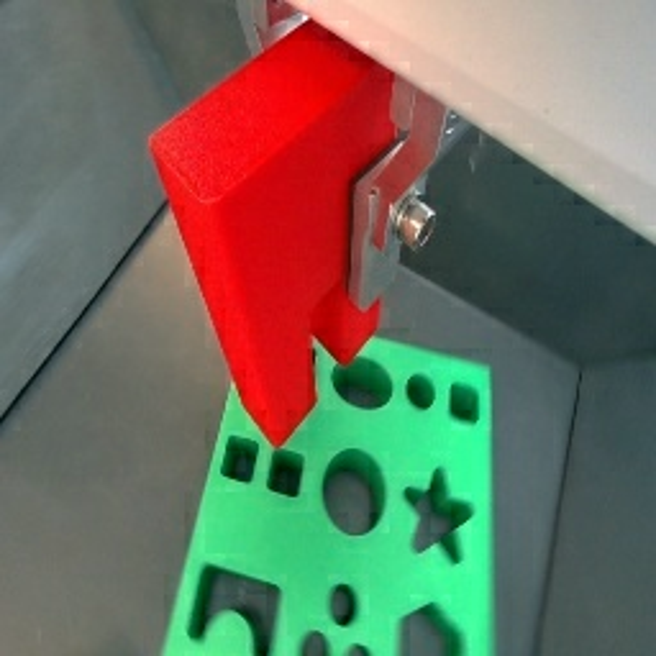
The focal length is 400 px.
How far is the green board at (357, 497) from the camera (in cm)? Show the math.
Physical span ≈ 23.4 cm
Endpoints: (203, 497), (490, 497)
Apparent span = 490 − 203 = 287 px
Depth = focal length × physical span ÷ apparent span = 400 × 23.4 ÷ 287 = 32.6 cm
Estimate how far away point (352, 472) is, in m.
0.374
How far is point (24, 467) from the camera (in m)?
0.369
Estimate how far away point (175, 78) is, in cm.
49.6
